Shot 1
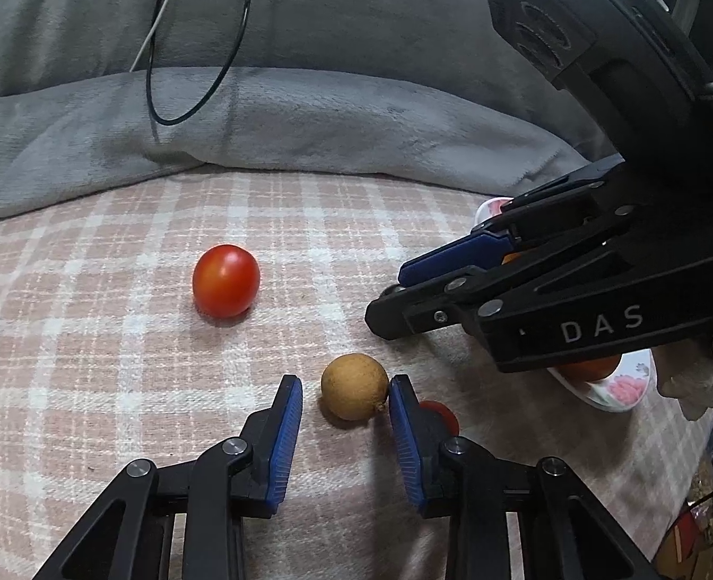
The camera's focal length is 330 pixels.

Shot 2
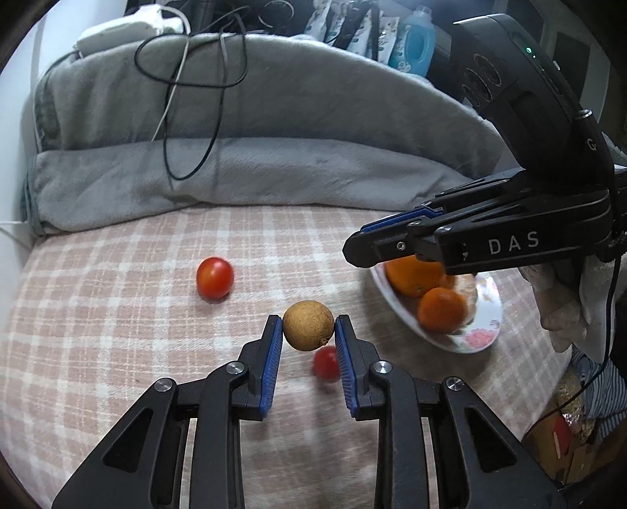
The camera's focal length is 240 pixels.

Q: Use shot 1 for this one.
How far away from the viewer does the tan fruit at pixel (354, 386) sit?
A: From where the picture was taken, the tan fruit at pixel (354, 386) is about 4.3 in away.
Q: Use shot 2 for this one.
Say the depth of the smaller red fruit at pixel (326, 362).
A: From the lens, the smaller red fruit at pixel (326, 362) is about 5.9 in away.
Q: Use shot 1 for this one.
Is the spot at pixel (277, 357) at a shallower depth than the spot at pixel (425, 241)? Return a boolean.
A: True
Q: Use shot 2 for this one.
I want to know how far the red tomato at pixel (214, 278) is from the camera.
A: The distance between the lens and the red tomato at pixel (214, 278) is 6.8 in.
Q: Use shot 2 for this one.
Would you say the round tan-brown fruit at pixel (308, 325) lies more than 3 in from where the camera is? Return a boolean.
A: True
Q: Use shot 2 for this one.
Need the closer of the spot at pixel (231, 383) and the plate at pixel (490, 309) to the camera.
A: Comparing the spot at pixel (231, 383) with the plate at pixel (490, 309), the nearer to the camera is the spot at pixel (231, 383).
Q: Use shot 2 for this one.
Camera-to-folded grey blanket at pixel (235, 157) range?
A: The depth of the folded grey blanket at pixel (235, 157) is 9.2 in.
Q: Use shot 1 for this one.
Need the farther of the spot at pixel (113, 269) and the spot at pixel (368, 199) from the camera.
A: Of the spot at pixel (113, 269) and the spot at pixel (368, 199), the one sitting further away is the spot at pixel (368, 199).
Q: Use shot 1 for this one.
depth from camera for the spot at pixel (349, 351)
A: The spot at pixel (349, 351) sits 6.0 in from the camera.
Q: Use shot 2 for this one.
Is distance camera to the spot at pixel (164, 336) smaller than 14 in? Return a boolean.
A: True
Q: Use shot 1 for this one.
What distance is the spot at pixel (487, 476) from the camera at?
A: The spot at pixel (487, 476) is at a depth of 2.5 in.
